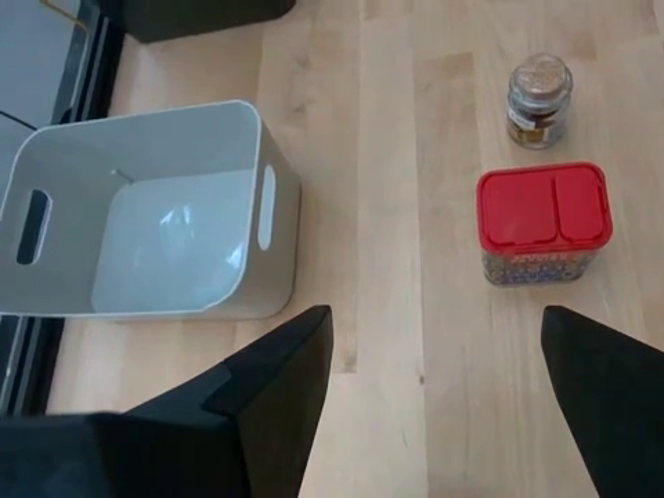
<question>Wider than 10 centimetres? I mean the empty white bin at (132,215).
a. Yes b. No</question>
<answer>a</answer>
<question>depth of the empty white bin at (132,215)
a. 69.9 centimetres b. 128.6 centimetres c. 236.5 centimetres d. 38.0 centimetres</question>
<answer>d</answer>
<question>Between the red-lidded spice box at (545,223) and the cork-topped jar at (538,98), which is nearer the lens?
a. the red-lidded spice box b. the cork-topped jar</question>
<answer>a</answer>
<question>Please compute the straight-line distance between the red-lidded spice box at (545,223) and the empty white bin at (132,215).
a. 48.7 centimetres b. 33.8 centimetres</question>
<answer>b</answer>
